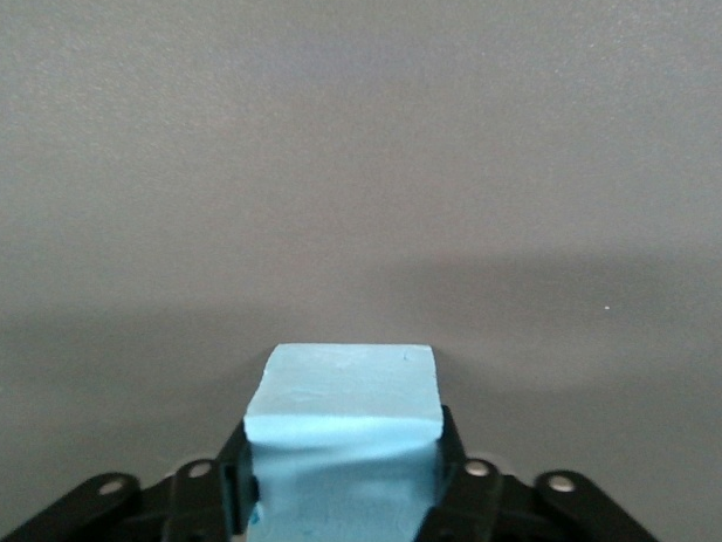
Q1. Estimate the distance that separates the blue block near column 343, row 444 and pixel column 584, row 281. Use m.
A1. 0.117 m

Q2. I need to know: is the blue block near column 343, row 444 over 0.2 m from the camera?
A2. no

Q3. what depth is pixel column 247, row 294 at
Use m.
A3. 0.179 m

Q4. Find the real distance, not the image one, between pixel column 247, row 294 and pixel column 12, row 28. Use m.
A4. 0.123 m

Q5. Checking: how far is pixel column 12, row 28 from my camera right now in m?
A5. 0.160 m

